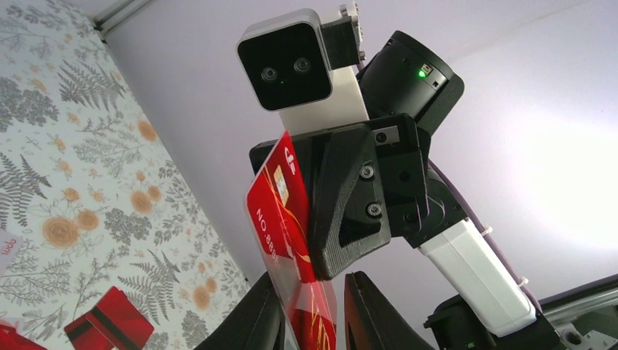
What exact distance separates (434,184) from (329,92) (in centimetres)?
14.1

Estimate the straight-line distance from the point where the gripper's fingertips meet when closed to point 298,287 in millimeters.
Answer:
6

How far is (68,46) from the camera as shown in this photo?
53.4cm

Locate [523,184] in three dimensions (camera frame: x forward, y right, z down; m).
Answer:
(0.650, 0.444, 0.023)

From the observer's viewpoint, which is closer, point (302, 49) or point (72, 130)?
point (302, 49)

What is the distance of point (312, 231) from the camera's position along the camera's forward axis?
0.116 metres

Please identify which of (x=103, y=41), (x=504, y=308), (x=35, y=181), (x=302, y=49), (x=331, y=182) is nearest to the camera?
(x=331, y=182)

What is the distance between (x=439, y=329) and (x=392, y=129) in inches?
13.48

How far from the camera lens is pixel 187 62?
0.681 metres

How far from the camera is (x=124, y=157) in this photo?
0.538m

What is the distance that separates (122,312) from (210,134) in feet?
1.328

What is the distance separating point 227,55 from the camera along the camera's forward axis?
668 millimetres

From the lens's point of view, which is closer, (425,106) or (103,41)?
(425,106)

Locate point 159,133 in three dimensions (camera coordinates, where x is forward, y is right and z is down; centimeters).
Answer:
(68.5, -32.8, -8.9)

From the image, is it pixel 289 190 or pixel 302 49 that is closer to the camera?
pixel 289 190

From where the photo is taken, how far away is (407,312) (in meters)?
0.742

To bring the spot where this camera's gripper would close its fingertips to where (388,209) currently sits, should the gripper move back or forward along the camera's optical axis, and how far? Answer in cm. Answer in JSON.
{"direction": "forward", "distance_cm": 8.2}

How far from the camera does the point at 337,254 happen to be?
0.120 meters

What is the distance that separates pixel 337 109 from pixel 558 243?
0.730 metres

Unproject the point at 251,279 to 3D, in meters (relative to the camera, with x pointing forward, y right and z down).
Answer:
(0.745, -0.139, 0.250)

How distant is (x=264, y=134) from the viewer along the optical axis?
2.278 ft

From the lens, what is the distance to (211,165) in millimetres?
725

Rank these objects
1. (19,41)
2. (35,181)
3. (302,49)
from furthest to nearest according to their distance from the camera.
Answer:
(19,41) > (35,181) > (302,49)

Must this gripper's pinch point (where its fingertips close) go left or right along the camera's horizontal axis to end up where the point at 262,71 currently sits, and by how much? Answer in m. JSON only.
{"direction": "left", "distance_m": 0.026}

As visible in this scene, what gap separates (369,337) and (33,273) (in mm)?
422

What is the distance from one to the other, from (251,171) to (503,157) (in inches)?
21.08

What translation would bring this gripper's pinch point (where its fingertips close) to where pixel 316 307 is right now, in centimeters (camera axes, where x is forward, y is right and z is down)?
(1.3, 0.0, 1.1)
